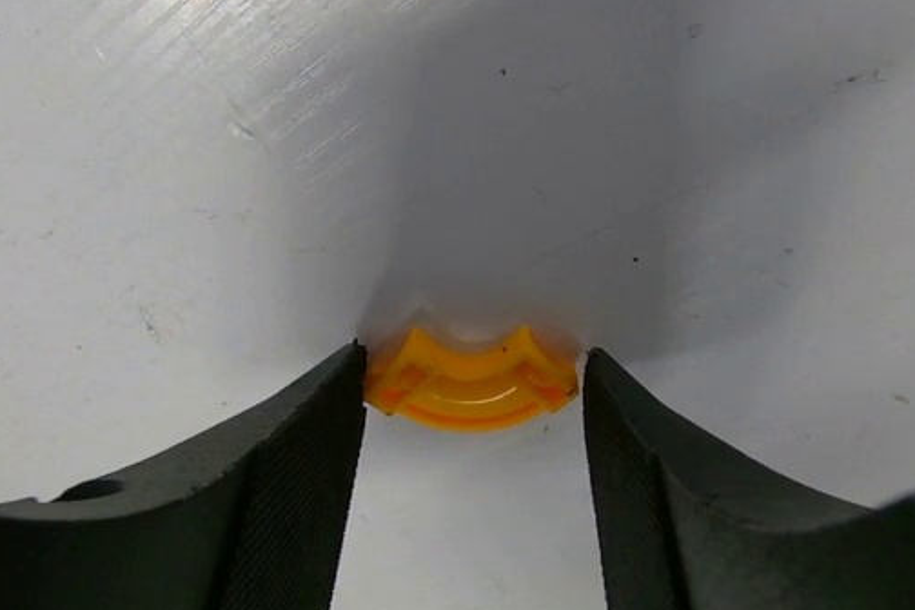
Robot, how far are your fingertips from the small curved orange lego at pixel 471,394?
Around 0.007 meters to the small curved orange lego at pixel 471,394.
